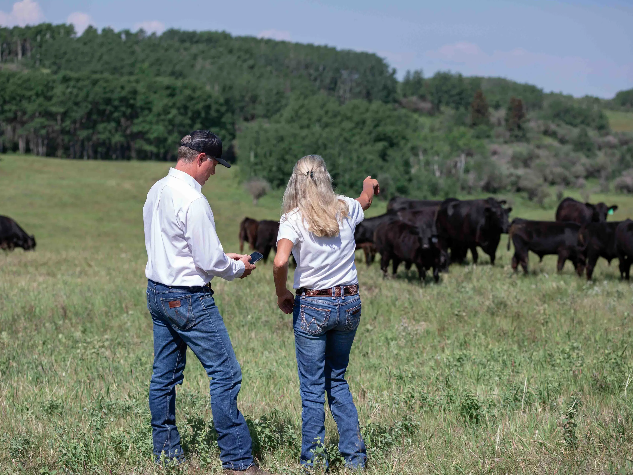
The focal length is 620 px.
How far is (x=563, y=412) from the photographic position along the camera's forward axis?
188 inches

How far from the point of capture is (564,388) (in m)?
6.07

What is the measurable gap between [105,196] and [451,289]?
4956 cm

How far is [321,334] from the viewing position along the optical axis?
4269mm

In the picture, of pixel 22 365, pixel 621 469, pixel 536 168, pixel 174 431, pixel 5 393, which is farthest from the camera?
pixel 536 168

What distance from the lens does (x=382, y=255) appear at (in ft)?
51.9

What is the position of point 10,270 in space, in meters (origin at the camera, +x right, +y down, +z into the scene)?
(-7.88, 0.84, 16.02)

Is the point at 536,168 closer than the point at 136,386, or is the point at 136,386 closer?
the point at 136,386

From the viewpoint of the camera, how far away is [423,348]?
7968 millimetres

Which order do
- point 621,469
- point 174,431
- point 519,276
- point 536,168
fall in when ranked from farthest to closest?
point 536,168 → point 519,276 → point 174,431 → point 621,469

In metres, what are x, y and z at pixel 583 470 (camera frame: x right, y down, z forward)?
(1.71, 1.49, 3.95)

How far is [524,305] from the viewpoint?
10.6 meters

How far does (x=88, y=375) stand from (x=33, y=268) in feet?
35.8

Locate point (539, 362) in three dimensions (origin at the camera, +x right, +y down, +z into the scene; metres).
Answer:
(2.54, 1.43, 7.03)

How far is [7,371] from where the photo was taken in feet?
22.9

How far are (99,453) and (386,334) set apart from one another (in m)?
4.61

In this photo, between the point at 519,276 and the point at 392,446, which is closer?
the point at 392,446

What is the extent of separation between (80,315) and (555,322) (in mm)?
7416

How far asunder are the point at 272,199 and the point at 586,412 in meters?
58.8

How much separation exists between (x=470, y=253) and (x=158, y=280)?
21242 mm

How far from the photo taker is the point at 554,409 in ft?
18.0

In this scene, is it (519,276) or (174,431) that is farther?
(519,276)

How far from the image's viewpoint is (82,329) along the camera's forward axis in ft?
29.9
